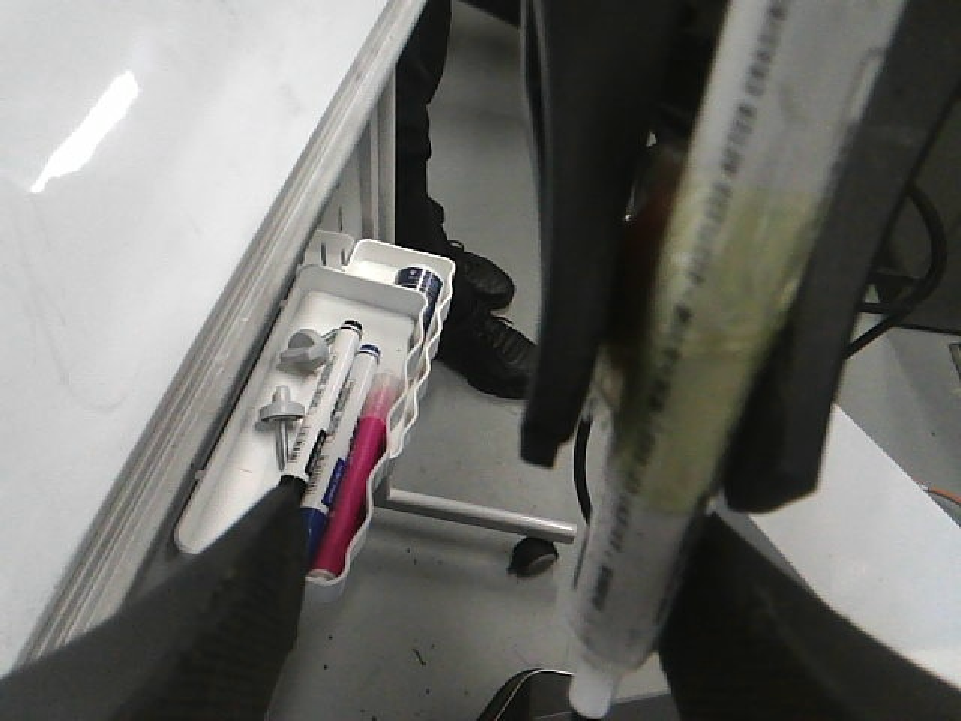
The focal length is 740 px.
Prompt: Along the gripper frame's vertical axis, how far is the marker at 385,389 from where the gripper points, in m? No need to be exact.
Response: down: 0.12 m

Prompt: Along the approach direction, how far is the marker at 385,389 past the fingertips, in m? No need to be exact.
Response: 0.30 m

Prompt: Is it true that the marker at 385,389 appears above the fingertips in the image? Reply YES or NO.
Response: YES

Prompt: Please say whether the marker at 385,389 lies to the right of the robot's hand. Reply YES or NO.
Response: NO

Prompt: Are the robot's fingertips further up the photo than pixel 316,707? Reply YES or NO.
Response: YES

